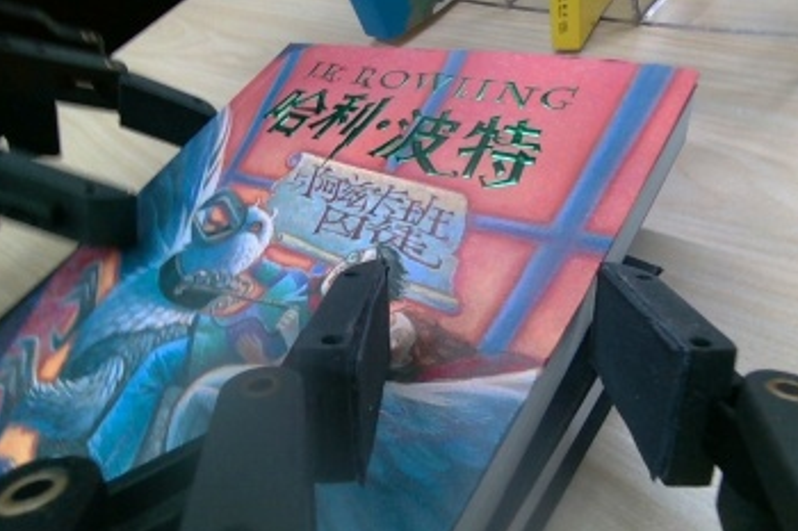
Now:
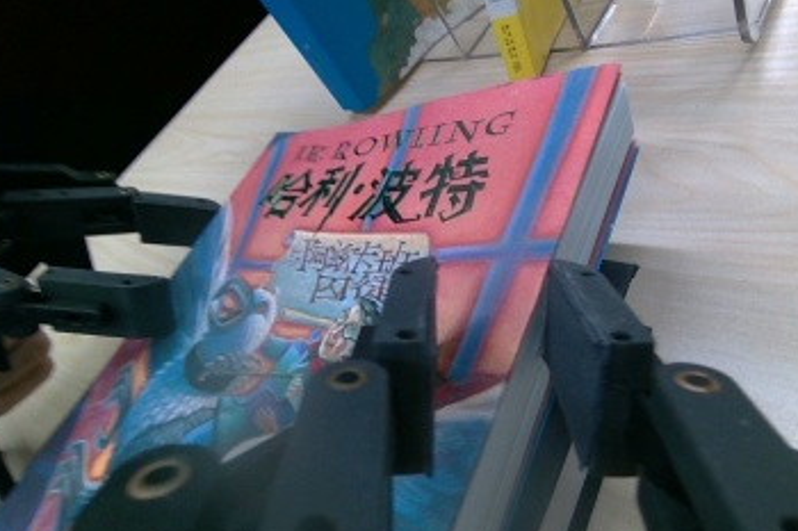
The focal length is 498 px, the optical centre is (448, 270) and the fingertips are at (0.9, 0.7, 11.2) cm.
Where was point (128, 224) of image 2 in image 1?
[110, 102]
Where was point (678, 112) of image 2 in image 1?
[723, 113]
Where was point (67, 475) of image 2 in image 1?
[13, 371]
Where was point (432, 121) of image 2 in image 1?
[478, 74]
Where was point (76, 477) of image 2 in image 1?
[24, 375]
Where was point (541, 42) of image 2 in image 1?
[593, 7]
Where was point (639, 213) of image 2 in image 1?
[662, 211]
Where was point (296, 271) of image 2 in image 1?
[300, 196]
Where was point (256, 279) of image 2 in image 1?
[251, 196]
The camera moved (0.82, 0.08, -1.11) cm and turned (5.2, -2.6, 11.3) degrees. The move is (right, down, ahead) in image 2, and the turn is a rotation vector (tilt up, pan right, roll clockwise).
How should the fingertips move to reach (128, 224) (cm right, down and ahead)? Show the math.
In image 1: (110, 102)
Lens distortion: small
Corrected for the turn = (110, 102) rotated by (-5.2, 2.6, -11.3) degrees = (128, 218)
Disparity in y = 218 - 224 = -6 px, too small to triangulate
Estimated depth ≈ 22.7 cm
Right of the camera = (x - centre x) * depth / focal length = (128 - 448) * 22.7 / 498 = -14.6 cm
Down from the camera = (y - centre y) * depth / focal length = (224 - 270) * 22.7 / 498 = -2.1 cm
Offset = (right, down, depth) - fingertips = (-14.6, -2.1, 22.7) - (0.9, 0.7, 11.2) = (-15.5, -2.8, 11.5) cm
Between the fingers? no
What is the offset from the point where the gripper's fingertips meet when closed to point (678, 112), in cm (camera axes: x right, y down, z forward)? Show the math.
In image 1: (723, 113)
Lens distortion: small
Corrected for the turn = (723, 113) rotated by (-5.2, 2.6, -11.3) degrees = (713, 106)
Disparity in x = 713 - 678 = 35 px
Pixels from centre = 713 - 448 = 265 px
Depth = (focal length * move right - pixels from centre * move ahead) / disparity = (498 * 0.82 - 265 * (-1.11)) / 35 = (408.36 - (-294.15)) / 35 = 702.51 / 35 = 20.1 cm
Right of the camera = (x - centre x) * depth / focal length = (678 - 448) * 20.1 / 498 = 9.3 cm
Down from the camera = (y - centre y) * depth / focal length = (112 - 270) * 20.1 / 498 = -6.4 cm
Offset = (right, down, depth) - fingertips = (9.3, -6.4, 20.1) - (0.9, 0.7, 11.2) = (8.4, -7.1, 8.9) cm
Between the fingers? no
